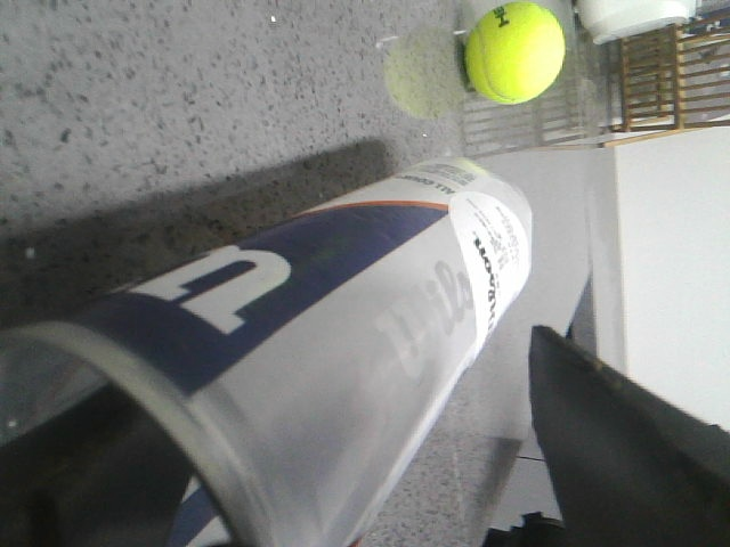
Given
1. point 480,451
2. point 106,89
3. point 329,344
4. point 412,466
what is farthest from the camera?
point 480,451

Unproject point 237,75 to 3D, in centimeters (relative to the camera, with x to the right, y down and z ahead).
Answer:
(-4.2, -5.6, 18.3)

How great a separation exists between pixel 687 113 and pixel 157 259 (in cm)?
112.0

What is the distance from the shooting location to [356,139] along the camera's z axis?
249 mm

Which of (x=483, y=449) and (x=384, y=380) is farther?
(x=483, y=449)

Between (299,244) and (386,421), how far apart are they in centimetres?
4.2

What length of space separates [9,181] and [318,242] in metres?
0.066

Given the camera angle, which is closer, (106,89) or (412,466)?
(106,89)

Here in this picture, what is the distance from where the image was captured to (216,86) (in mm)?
174

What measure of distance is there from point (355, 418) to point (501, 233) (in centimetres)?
10.4

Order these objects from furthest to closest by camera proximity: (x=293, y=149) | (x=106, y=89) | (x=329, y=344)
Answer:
(x=293, y=149) > (x=106, y=89) > (x=329, y=344)

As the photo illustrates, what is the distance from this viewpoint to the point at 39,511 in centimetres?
6.2

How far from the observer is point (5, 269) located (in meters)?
0.117

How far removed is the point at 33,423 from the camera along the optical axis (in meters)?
0.116

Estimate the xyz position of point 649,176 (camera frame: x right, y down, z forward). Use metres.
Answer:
(0.616, -0.157, 1.225)

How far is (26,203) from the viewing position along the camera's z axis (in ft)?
0.401

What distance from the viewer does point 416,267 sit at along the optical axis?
139mm

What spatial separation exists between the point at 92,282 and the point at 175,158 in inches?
1.69

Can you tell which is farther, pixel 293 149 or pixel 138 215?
pixel 293 149

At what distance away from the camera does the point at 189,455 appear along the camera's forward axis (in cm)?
7.8

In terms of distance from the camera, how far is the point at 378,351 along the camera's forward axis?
113mm

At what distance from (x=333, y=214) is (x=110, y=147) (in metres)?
0.058

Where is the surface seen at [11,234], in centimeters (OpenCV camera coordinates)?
(-7.5, -0.3, 11.9)
